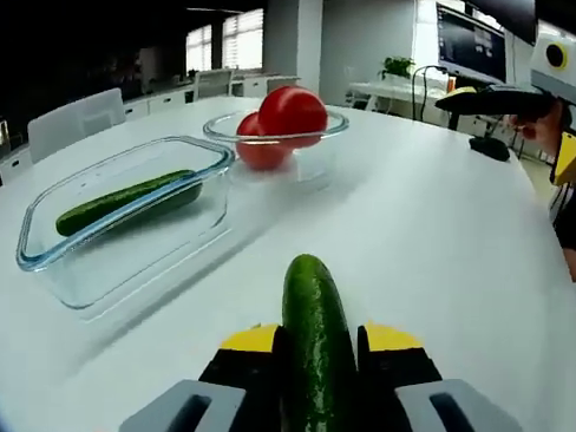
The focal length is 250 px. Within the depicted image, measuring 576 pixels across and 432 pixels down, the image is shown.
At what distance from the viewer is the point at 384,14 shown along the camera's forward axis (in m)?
3.149

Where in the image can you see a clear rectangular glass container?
(123, 217)

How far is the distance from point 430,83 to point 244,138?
14.868ft

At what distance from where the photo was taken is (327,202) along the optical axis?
0.240m

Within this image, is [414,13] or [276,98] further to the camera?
[414,13]

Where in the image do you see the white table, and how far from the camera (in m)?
(453, 223), 0.199 m

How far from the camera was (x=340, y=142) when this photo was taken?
403mm

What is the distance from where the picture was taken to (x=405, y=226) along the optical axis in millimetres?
201

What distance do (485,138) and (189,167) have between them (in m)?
0.540

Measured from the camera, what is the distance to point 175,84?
329.2cm

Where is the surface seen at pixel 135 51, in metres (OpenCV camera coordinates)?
(-2.472, -2.431, 2.663)

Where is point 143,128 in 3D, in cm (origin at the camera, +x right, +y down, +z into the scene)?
(-43.5, -24.7, 61.3)

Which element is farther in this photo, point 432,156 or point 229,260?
point 432,156

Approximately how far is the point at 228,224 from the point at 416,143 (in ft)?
1.255

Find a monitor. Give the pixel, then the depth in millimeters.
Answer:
(471,28), 481 millimeters

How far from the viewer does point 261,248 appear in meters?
0.187

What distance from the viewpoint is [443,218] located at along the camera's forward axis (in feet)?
0.681

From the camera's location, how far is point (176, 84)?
329.7 centimetres

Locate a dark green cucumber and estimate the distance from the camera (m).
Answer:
[314,353], 0.083 m

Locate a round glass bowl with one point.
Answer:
(282, 146)

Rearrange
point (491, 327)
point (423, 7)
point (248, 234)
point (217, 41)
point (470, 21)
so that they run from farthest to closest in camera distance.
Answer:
point (217, 41) > point (423, 7) > point (470, 21) > point (248, 234) > point (491, 327)

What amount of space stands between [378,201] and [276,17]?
14.578ft
